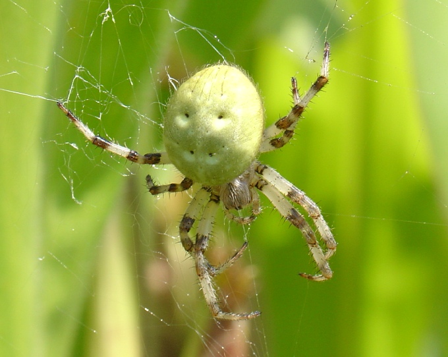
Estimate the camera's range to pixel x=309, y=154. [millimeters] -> around 69 millimeters
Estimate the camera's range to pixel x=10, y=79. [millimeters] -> around 70 millimeters
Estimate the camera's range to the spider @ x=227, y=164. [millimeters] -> around 64 millimeters
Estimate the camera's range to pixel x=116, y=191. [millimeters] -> around 73 millimeters
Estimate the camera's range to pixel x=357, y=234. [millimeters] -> around 68 millimeters
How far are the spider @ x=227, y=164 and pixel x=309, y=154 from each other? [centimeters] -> around 1.0 centimeters
